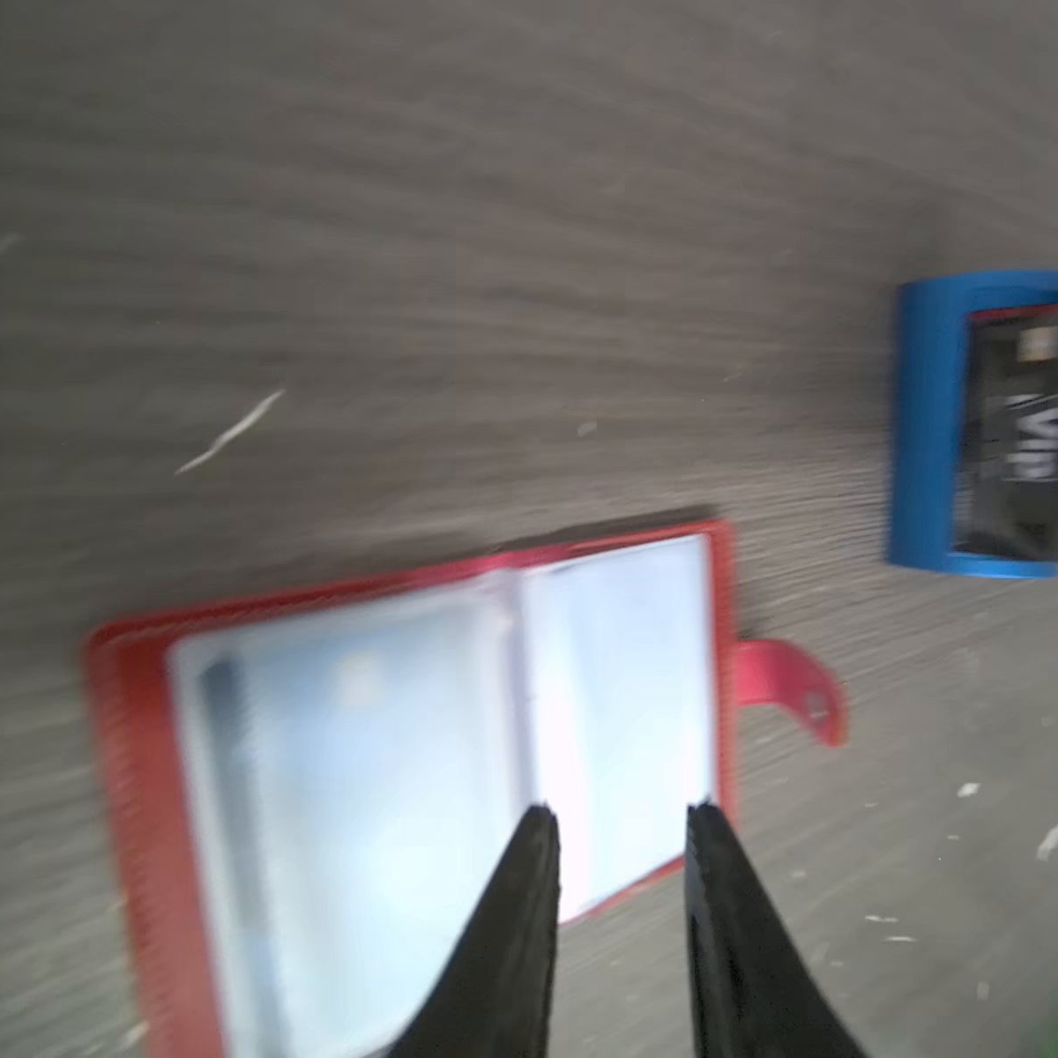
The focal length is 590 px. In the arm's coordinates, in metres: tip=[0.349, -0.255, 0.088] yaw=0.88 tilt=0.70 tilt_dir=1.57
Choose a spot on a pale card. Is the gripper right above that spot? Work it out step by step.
Pale card: at (338, 761)
Spot straight below the gripper: (471, 725)
Offset right in the picture ≈ -0.029 m
Offset up in the picture ≈ -0.002 m
Picture right, in the arm's axes = (cos(yaw), sin(yaw)) = (cos(0.88), sin(0.88)) = (0.637, 0.771)
Picture up, in the arm's axes = (-sin(yaw), cos(yaw)) = (-0.771, 0.637)
Move = offset right * picture right + offset up * picture up = -0.029 * (0.637, 0.771) + (-0.002) * (-0.771, 0.637) = (-0.017, -0.024) m
Goal = tip + move = (0.349, -0.255) + (-0.017, -0.024) = (0.332, -0.279) m
Length of the move = sqrt((-0.017)^2 + (-0.024)^2) = 0.029 m
Lined up (within 0.02 m)? 0.029 >= 0.02, so no
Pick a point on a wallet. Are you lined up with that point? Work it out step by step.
Wallet: at (135, 733)
Spot straight below the gripper: (471, 725)
Offset right in the picture ≈ -0.064 m
Offset up in the picture ≈ 0.010 m
Picture right, in the arm's axes = (cos(yaw), sin(yaw)) = (cos(0.88), sin(0.88)) = (0.637, 0.771)
Picture up, in the arm's axes = (-sin(yaw), cos(yaw)) = (-0.771, 0.637)
Move = offset right * picture right + offset up * picture up = -0.064 * (0.637, 0.771) + 0.010 * (-0.771, 0.637) = (-0.048, -0.043) m
Goal = tip + move = (0.349, -0.255) + (-0.048, -0.043) = (0.301, -0.298) m
Length of the move = sqrt((-0.048)^2 + (-0.043)^2) = 0.064 m
Lined up (within 0.02 m)? 0.064 >= 0.02, so no
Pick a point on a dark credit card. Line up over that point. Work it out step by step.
Dark credit card: at (1043, 430)
Spot straight below the gripper: (471, 725)
Offset right in the picture ≈ 0.192 m
Offset up in the picture ≈ 0.072 m
Picture right, in the arm's axes = (cos(yaw), sin(yaw)) = (cos(0.88), sin(0.88)) = (0.637, 0.771)
Picture up, in the arm's axes = (-sin(yaw), cos(yaw)) = (-0.771, 0.637)
Move = offset right * picture right + offset up * picture up = 0.192 * (0.637, 0.771) + 0.072 * (-0.771, 0.637) = (0.067, 0.194) m
Goal = tip + move = (0.349, -0.255) + (0.067, 0.194) = (0.416, -0.061) m
Length of the move = sqrt(0.067^2 + 0.194^2) = 0.205 m
Already lined up (within 0.02 m)? 0.205 >= 0.02, so no
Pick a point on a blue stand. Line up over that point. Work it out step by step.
Blue stand: at (933, 421)
Spot straight below the gripper: (471, 725)
Offset right in the picture ≈ 0.171 m
Offset up in the picture ≈ 0.077 m
Picture right, in the arm's axes = (cos(yaw), sin(yaw)) = (cos(0.88), sin(0.88)) = (0.637, 0.771)
Picture up, in the arm's axes = (-sin(yaw), cos(yaw)) = (-0.771, 0.637)
Move = offset right * picture right + offset up * picture up = 0.171 * (0.637, 0.771) + 0.077 * (-0.771, 0.637) = (0.050, 0.181) m
Goal = tip + move = (0.349, -0.255) + (0.050, 0.181) = (0.399, -0.074) m
Length of the move = sqrt(0.050^2 + 0.181^2) = 0.188 m
Already lined up (within 0.02 m)? 0.188 >= 0.02, so no
